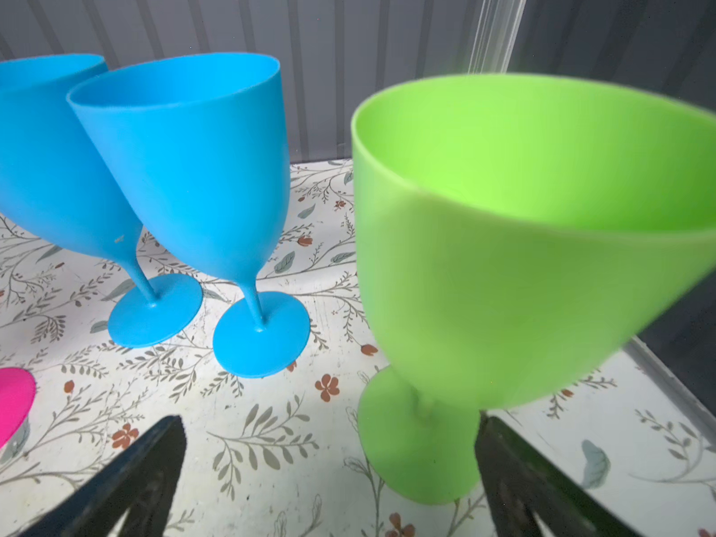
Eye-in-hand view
Where along the depth axis is the point at (377, 74), counting from the camera? No need to be exact.
Answer:
42 centimeters
How far from the camera would you say the point at (566, 109) is? No need to be exact.
Answer:
9 centimeters
How far off is the point at (256, 193) from whoever took this picture? No need to be exact.
Answer:
12 centimeters
Report the depth value at the point at (118, 153). No need to be exact.
Answer:
10 centimeters
Depth to the point at (172, 91), please. No need to be exact.
Answer:
15 centimeters
Give me the range from the camera to the point at (598, 149). No need to be exact.
Answer:
9 centimeters
The point at (118, 153) and the point at (598, 149): distance? No need to be exact.
Answer:
15 centimeters
